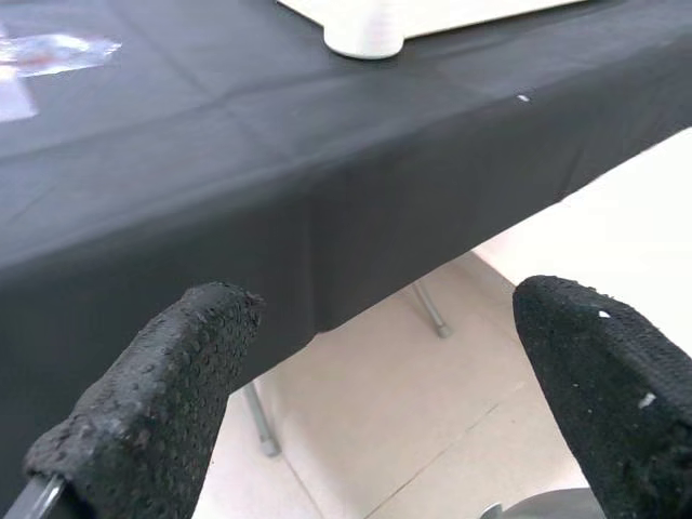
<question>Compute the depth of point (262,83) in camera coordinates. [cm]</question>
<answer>Somewhere near 26.1 centimeters.</answer>
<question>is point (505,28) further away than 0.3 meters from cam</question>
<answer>Yes</answer>
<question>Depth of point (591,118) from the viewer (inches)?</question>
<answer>It's roughly 13.6 inches from the lens.</answer>
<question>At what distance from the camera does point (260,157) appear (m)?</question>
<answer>Estimated at 0.213 meters.</answer>
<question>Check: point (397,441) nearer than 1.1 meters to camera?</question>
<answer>Yes</answer>
